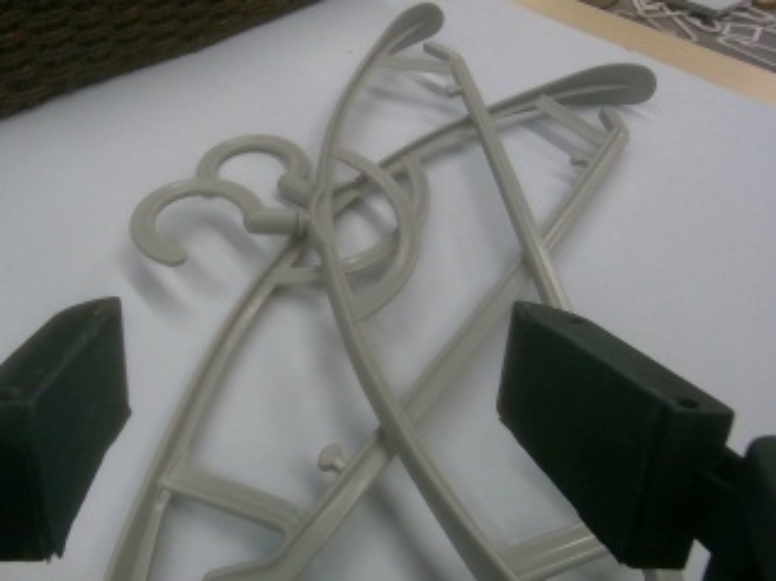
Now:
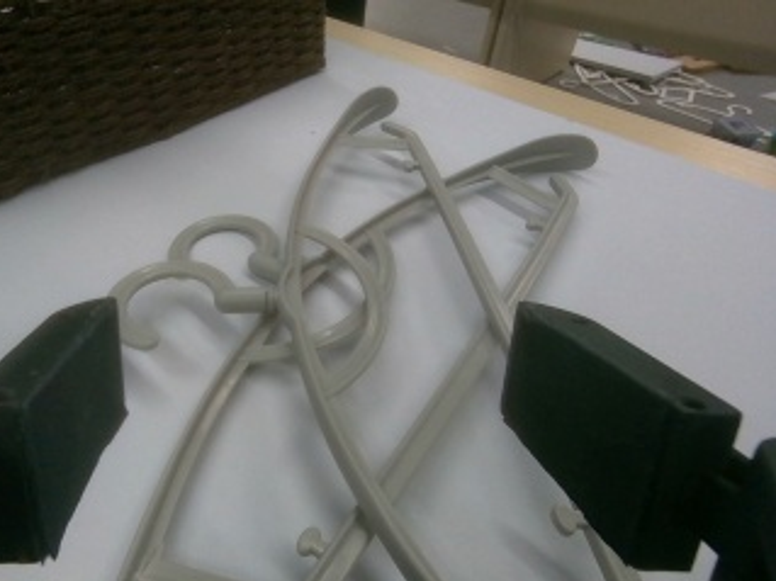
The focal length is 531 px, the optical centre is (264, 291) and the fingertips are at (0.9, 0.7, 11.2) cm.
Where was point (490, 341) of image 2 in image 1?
[523, 275]
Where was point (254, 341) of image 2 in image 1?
[281, 263]
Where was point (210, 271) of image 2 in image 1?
[239, 190]
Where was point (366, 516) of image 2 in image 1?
[388, 437]
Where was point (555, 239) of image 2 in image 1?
[600, 176]
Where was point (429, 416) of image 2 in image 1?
[456, 345]
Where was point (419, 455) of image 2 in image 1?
[444, 382]
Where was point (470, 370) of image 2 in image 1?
[502, 302]
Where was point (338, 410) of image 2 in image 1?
[365, 334]
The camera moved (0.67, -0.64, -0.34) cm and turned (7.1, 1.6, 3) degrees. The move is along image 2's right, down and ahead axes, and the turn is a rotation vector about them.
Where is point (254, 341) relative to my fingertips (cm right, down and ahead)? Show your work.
Same point in image 1: (281, 263)
Lens distortion: small
With the camera's turn undone = (281, 263) rotated by (-7.1, -1.6, -3) degrees = (266, 328)
Parallax in y = 328 - 341 = -13 px
Pixels from centre = 328 - 291 = 37 px
Depth = (focal length * move down - pixels from centre * move ahead) / parallax = (531 * (-0.64) - 37 * (-0.34)) / (-13) = (-339.84 - (-12.58)) / (-13) = -327.26 / (-13) = 25.2 cm
Right of the camera = (x - centre x) * depth / focal length = (254 - 264) * 25.2 / 531 = -0.5 cm
Down from the camera = (y - centre y) * depth / focal length = (341 - 291) * 25.2 / 531 = 2.4 cm
From the fingertips = (right, down, depth) - fingertips = (-0.5, 2.4, 25.2) - (0.9, 0.7, 11.2) = (-1.4, 1.7, 14.0) cm
Would closing now pinch that exact spot? no
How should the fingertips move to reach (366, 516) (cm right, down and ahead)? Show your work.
Same point in image 1: (388, 437)
Lens distortion: small
With the camera's turn undone = (388, 437) rotated by (-7.1, -1.6, -3) degrees = (387, 503)
Parallax in x = 387 - 366 = 21 px
Pixels from centre = 387 - 264 = 123 px
Depth = (focal length * move right - pixels from centre * move ahead) / parallax = (531 * 0.67 - 123 * (-0.34)) / 21 = (355.77 - (-41.82)) / 21 = 397.59 / 21 = 18.9 cm
Right of the camera = (x - centre x) * depth / focal length = (366 - 264) * 18.9 / 531 = 3.6 cm
Down from the camera = (y - centre y) * depth / focal length = (516 - 291) * 18.9 / 531 = 8.0 cm
From the fingertips = (right, down, depth) - fingertips = (3.6, 8.0, 18.9) - (0.9, 0.7, 11.2) = (2.7, 7.3, 7.7) cm
Would closing now pinch that exact spot? no
